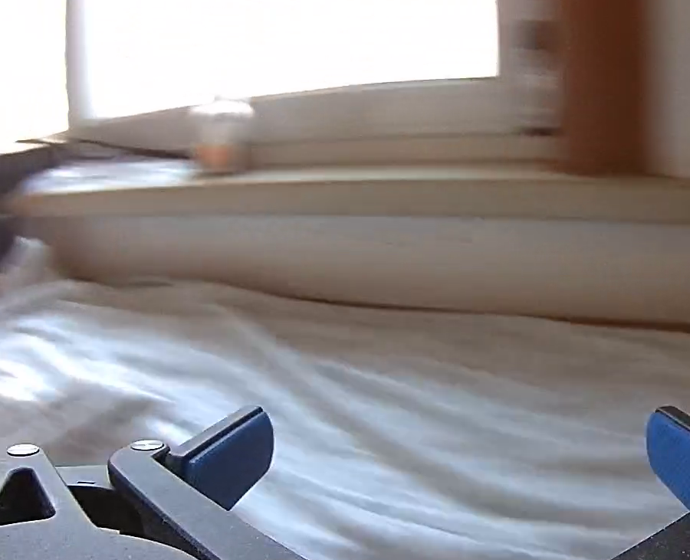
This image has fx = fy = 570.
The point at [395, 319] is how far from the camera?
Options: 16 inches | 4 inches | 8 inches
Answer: 16 inches
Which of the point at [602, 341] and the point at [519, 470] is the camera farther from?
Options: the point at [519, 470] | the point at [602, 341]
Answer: the point at [602, 341]
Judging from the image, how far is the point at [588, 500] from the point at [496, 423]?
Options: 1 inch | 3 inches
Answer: 3 inches
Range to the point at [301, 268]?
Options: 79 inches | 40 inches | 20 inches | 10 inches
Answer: 20 inches
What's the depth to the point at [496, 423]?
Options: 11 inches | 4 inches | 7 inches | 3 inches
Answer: 11 inches
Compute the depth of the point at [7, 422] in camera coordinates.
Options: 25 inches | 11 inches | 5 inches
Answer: 11 inches
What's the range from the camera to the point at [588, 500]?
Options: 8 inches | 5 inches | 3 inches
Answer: 8 inches
